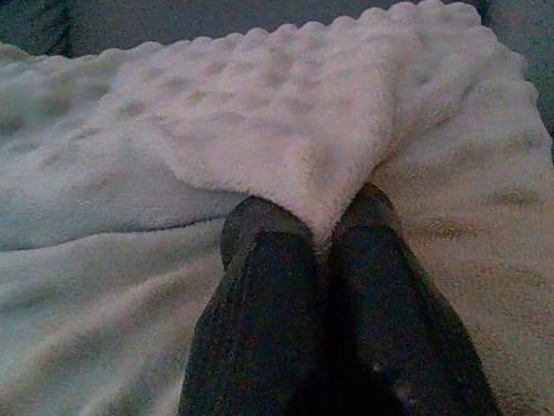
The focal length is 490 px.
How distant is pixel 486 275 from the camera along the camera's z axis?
0.10 meters

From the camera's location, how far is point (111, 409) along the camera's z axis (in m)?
0.08

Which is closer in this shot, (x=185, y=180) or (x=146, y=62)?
(x=185, y=180)

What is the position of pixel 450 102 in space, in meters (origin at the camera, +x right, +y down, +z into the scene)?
(0.047, -0.028, 0.131)

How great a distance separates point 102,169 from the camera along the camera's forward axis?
0.362ft

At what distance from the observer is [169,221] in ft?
0.35

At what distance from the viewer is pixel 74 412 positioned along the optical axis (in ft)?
0.28

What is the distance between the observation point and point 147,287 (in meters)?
0.10

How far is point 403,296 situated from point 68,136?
99 millimetres

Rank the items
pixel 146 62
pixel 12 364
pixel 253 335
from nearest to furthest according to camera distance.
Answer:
pixel 253 335, pixel 12 364, pixel 146 62

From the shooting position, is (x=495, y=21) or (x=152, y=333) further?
(x=495, y=21)

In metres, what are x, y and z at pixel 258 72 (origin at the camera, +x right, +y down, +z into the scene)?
(-0.006, -0.044, 0.157)

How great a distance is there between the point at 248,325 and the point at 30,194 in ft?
0.23

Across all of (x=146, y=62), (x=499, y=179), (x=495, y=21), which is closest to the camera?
(x=499, y=179)

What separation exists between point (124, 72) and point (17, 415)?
125 millimetres

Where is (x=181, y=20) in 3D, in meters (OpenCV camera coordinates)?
(-0.111, -0.220, 0.561)

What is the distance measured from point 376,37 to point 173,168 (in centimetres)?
9.1

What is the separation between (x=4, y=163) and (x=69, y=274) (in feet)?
0.15

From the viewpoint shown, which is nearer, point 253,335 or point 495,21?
point 253,335

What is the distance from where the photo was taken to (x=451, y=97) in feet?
0.43

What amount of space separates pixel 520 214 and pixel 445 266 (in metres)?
0.03

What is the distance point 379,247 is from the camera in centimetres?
7.2

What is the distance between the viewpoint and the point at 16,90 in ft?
0.50
